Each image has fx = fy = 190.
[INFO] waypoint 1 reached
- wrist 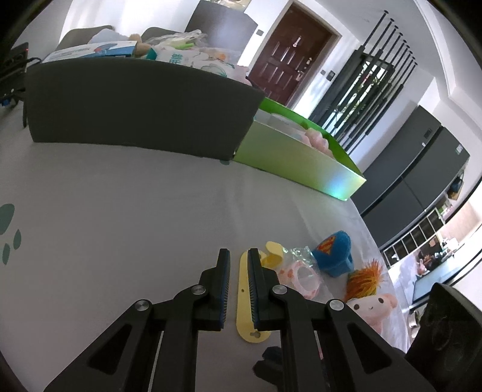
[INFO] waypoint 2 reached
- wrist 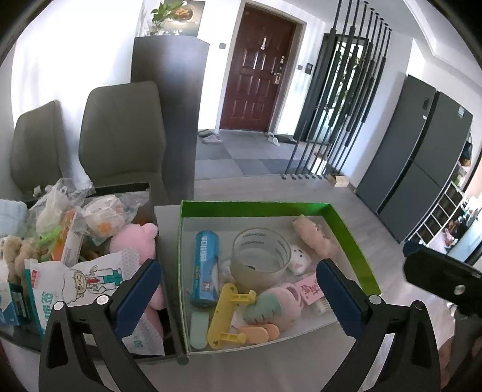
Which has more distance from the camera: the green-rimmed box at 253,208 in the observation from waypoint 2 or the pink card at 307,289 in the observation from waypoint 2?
The green-rimmed box.

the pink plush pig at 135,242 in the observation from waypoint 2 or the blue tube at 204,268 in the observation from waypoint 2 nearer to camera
The pink plush pig.

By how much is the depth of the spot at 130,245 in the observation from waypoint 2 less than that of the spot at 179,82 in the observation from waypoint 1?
20 millimetres.

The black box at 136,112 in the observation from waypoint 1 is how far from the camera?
Around 163 millimetres.

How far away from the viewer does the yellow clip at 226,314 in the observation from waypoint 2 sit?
Around 191 millimetres.

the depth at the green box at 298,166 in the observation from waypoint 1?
Around 280 millimetres.

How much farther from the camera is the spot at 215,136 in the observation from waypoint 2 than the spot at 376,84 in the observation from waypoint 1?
1086 millimetres.

